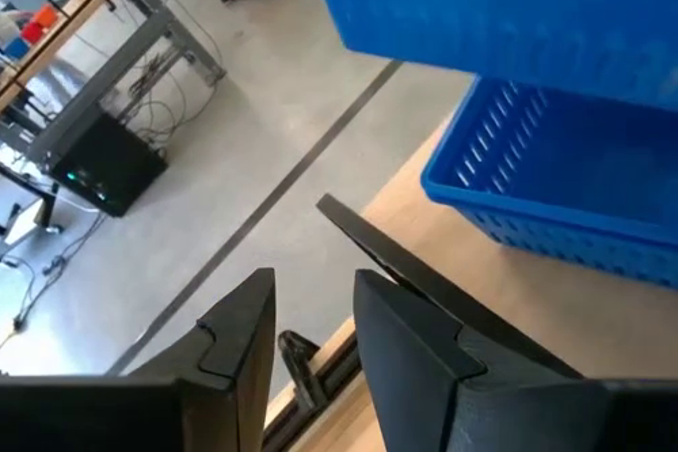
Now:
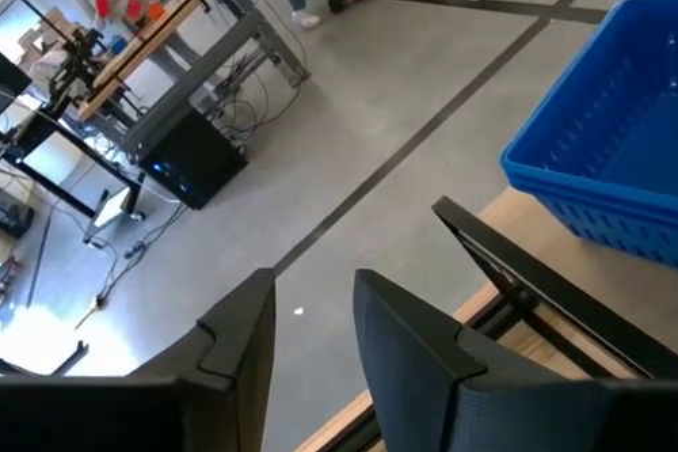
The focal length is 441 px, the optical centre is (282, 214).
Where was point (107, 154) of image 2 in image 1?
[14, 165]
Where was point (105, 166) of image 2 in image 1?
[12, 178]
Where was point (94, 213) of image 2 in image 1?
[4, 230]
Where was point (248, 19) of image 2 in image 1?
[158, 17]
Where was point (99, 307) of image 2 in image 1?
[18, 330]
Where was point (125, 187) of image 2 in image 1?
[38, 200]
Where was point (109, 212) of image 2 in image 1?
[21, 227]
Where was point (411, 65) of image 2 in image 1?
[323, 60]
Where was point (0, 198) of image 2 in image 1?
out of view
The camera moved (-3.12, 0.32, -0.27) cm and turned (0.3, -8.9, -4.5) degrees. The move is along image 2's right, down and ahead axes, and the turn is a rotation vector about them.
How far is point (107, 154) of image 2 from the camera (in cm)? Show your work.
Match in image 1: (14, 165)
Lens distortion: small
Without the rotation = (14, 165) rotated by (-0.3, 8.9, 4.5) degrees = (105, 154)
Parallax in x = 105 - 107 = -2 px, too small to triangulate
Depth by eye ~ 343.4 cm
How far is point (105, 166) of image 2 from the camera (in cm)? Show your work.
Match in image 1: (12, 178)
Lens distortion: small
Without the rotation = (12, 178) rotated by (-0.3, 8.9, 4.5) degrees = (102, 166)
Parallax in x = 102 - 105 = -3 px, too small to triangulate
Depth by eye ~ 342.7 cm
